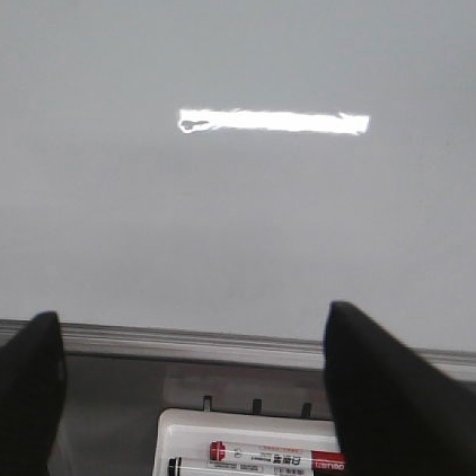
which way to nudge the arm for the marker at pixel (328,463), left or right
right
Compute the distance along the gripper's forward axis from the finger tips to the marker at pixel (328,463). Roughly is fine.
around 23 cm
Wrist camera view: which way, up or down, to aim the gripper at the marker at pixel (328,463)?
down
